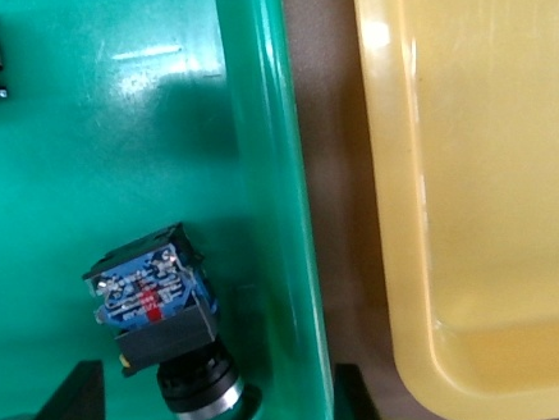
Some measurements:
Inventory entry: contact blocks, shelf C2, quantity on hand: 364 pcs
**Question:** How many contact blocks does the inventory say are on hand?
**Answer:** The inventory lists 364 pcs on hand.

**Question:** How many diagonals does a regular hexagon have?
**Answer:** A regular hexagon has nine diagonals.

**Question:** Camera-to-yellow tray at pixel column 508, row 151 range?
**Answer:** 191 mm

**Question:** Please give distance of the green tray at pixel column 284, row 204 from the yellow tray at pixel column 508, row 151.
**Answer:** 90 mm

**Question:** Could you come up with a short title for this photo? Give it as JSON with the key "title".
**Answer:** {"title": "A Small Component in a Green Tray Beside a Yellow One"}

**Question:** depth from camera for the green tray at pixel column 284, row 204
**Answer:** 167 mm

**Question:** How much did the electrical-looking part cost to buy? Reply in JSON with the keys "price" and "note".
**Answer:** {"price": null, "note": "The photo doesn't show what the part cost, so I can't tell."}

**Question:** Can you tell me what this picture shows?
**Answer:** A black, blue and grey switch-like part lies in a green tray, with a yellow tray beside it on a brown surface.

